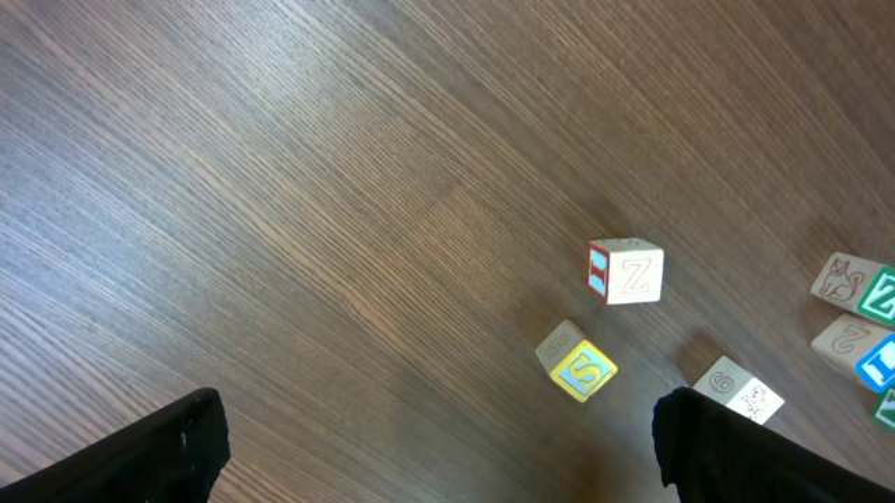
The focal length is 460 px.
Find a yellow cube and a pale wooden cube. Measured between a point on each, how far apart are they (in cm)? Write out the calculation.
Yellow cube: at (579, 368), depth ≈ 25.4 cm
Pale wooden cube: at (729, 384), depth ≈ 27.5 cm
Gap across the image ≈ 10.0 cm
Depth gap = 27.5 - 25.4 = 2.1 cm
Distance = √(gap across the image² + depth gap²) = √(10.0² + 2.1²) = 10.2 cm
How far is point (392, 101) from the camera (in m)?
0.242
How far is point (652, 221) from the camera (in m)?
0.269
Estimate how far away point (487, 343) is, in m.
0.279
